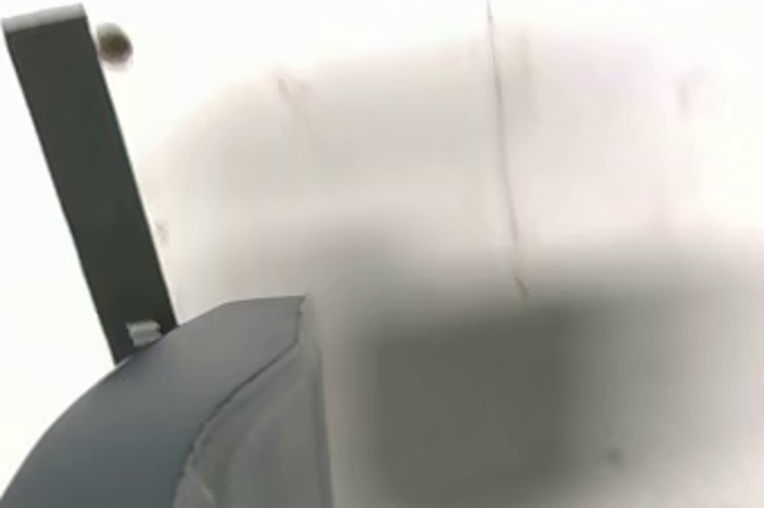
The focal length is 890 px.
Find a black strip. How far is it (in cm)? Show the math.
Pixel: (50, 46)
Edge pixels: (42, 15), (134, 322)
Span in the image = √((134 − 42)² + (322 − 15)²) = 320 px
Physical span ≈ 7.7 cm
Distance = focal length × physical span ÷ span in the image = 890 × 7.7 ÷ 320 = 21.4 cm
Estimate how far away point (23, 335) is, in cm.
23.6
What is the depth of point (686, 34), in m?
0.21
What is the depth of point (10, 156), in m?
0.21
